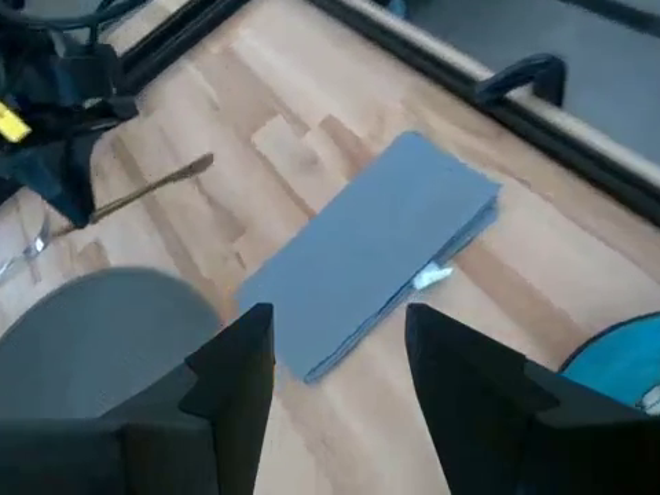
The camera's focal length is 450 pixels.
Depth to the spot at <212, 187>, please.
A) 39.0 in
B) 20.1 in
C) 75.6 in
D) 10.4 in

B)

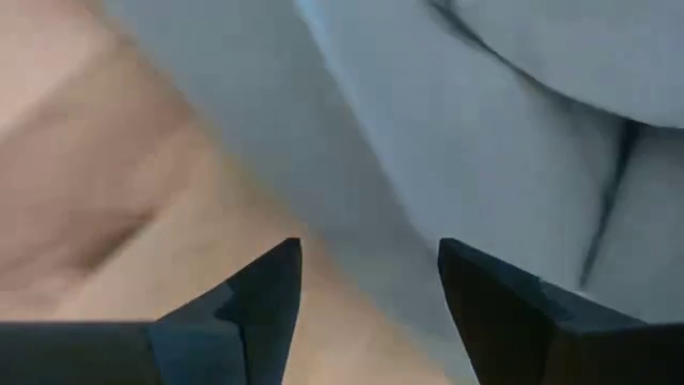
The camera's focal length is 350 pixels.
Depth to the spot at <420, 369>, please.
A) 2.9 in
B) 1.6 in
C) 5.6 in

C)

